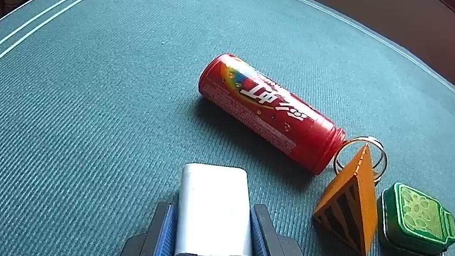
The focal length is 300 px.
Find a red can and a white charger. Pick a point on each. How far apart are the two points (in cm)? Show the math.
Red can: at (267, 110), depth ≈ 16.2 cm
White charger: at (214, 217), depth ≈ 11.0 cm
Difference across the image ≈ 5.4 cm
Depth difference = 16.2 - 11.0 = 5.2 cm
Straight-line distance = sqrt(difference across the image^2 + depth difference^2) = sqrt(5.4^2 + 5.2^2) = 7.5 cm
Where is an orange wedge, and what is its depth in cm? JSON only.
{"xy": [346, 207], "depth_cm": 13.1}
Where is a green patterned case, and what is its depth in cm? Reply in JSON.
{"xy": [416, 217], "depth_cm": 14.3}
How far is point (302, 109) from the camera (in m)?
0.161
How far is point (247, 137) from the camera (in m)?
0.177
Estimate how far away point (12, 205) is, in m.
0.111
